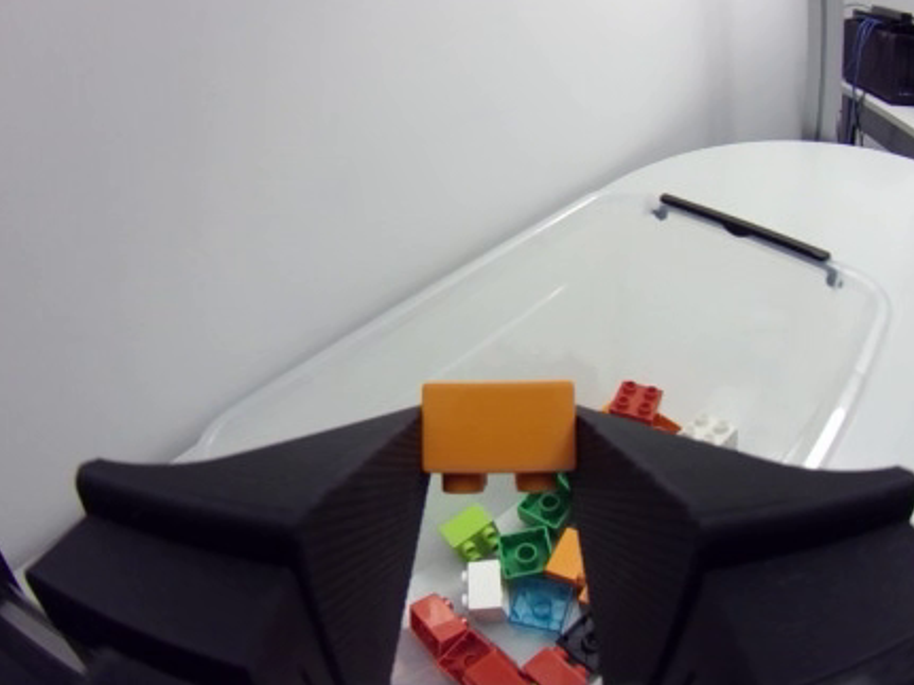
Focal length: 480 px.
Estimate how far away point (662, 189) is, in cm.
65.4
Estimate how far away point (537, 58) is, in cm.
54.0
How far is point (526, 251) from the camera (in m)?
0.260
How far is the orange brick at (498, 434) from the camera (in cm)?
9.8
